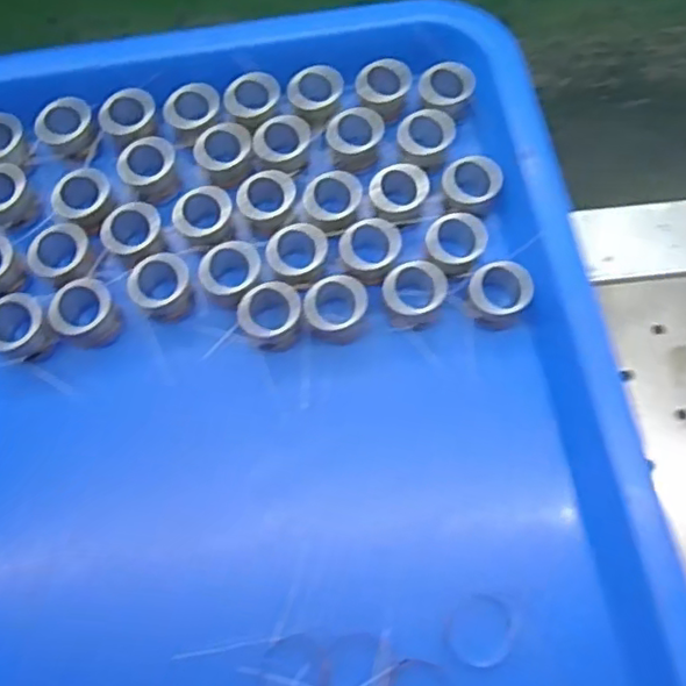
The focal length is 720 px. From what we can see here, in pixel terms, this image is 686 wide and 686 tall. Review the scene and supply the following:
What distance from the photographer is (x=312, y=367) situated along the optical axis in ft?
1.034

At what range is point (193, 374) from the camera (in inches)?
12.69

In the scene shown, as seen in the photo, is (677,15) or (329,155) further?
(677,15)

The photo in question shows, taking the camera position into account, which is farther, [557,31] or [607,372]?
[557,31]

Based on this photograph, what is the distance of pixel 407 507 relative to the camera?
0.300 metres

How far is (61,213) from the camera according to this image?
33.3cm

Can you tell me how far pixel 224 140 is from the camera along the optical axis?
342mm

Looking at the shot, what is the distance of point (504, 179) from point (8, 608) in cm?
27.8

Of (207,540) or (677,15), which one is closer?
(207,540)

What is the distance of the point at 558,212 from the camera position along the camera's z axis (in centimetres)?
31.2

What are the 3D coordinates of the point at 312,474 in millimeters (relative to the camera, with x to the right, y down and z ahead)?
(-12, 54, 307)

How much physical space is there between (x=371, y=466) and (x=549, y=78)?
0.233 meters

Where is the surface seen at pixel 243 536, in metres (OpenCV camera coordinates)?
(-0.041, 0.079, 0.306)

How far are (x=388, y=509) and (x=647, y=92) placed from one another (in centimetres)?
26.4

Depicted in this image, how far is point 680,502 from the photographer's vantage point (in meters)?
0.306

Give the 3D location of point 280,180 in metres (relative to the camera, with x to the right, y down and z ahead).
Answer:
(-0.029, -0.077, 0.331)

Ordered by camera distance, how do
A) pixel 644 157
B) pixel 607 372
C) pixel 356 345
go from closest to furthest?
1. pixel 607 372
2. pixel 356 345
3. pixel 644 157

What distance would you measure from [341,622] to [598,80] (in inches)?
11.93

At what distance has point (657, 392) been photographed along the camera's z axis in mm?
318

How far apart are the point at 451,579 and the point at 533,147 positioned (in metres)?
0.192

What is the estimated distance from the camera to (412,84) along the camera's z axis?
0.347 meters

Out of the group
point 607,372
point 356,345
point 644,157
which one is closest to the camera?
point 607,372

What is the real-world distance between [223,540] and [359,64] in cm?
23.1
